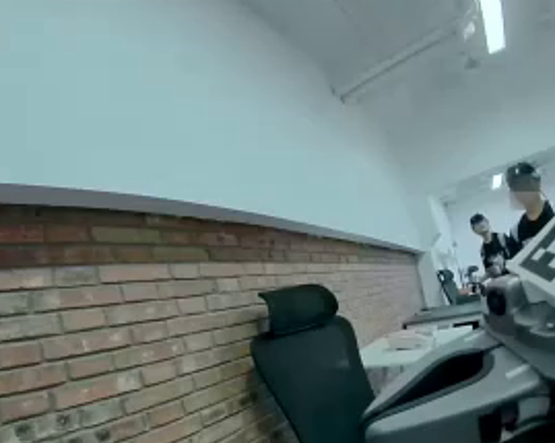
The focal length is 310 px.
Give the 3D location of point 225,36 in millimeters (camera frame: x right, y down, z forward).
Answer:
(-218, -992, 1623)

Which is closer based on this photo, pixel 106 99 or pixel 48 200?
pixel 48 200

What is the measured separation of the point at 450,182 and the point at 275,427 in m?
4.328

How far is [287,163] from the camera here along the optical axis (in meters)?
1.499

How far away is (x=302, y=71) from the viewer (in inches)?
93.74

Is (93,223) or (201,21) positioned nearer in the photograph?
(93,223)

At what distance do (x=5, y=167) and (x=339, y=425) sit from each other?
1.196 m

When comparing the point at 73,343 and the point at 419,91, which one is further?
the point at 419,91

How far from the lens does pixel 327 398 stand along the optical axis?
3.128ft

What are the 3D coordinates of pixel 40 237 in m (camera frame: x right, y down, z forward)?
(-0.564, 0.010, 0.617)

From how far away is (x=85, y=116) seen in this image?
71.0 cm

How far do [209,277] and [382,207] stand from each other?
196.1 cm

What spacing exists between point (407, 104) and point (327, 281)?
304.0 centimetres

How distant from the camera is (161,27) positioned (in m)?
1.196

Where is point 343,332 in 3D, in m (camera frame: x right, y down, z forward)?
(0.272, 0.420, 1.198)

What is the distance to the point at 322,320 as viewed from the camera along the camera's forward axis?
3.807 ft

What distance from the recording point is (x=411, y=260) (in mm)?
3667

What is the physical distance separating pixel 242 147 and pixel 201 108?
215mm

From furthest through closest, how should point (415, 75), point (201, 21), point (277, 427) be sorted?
point (415, 75) > point (201, 21) > point (277, 427)

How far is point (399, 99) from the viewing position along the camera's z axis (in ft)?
12.488

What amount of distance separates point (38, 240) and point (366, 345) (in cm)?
188.3

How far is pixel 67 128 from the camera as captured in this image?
25.59 inches

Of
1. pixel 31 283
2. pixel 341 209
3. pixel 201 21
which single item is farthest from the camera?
pixel 341 209
